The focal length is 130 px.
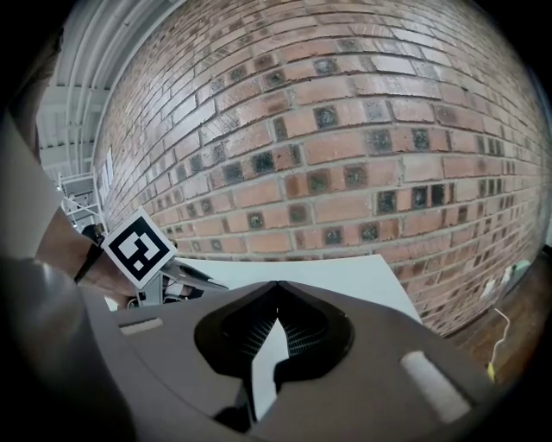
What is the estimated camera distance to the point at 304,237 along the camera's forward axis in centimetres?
28.2

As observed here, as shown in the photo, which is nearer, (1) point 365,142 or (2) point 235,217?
(1) point 365,142

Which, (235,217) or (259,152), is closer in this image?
(259,152)

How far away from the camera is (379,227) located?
23.0 cm

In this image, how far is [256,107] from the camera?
0.225 metres

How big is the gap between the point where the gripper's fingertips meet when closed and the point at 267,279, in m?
0.166

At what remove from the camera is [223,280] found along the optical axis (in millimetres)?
275

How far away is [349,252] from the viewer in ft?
0.858

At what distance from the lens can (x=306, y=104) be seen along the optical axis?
0.201 m

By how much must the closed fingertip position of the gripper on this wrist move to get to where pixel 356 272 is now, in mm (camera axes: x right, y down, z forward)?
(152, 47, 103)

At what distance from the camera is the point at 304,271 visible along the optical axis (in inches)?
10.00

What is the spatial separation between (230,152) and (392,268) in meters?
0.469

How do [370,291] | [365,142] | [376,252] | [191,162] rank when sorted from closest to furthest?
1. [370,291]
2. [365,142]
3. [376,252]
4. [191,162]

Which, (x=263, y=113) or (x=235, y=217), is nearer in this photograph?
(x=263, y=113)

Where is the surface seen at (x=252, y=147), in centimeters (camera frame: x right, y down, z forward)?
(-5.4, -15.1, 25.4)

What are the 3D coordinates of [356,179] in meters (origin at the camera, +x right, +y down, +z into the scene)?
(0.149, -0.072, 0.220)

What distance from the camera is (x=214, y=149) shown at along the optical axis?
27.8 centimetres

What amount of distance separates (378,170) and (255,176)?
24.7 cm

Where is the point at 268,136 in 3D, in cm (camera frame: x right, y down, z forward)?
(-1.9, -16.5, 24.0)

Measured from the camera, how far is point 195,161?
30.2 centimetres

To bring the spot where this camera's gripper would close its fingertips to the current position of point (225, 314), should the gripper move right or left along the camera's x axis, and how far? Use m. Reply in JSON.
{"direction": "left", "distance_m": 0.018}

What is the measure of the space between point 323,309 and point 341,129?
0.892 feet

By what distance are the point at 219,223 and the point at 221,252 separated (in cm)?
9.5

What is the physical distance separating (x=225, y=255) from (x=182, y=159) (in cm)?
31.1

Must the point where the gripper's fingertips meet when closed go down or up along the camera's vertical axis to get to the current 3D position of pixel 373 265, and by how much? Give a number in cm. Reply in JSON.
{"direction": "down", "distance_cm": 3.8}

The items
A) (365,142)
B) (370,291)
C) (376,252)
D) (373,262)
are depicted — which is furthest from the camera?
(376,252)

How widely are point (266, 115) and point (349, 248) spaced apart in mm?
331
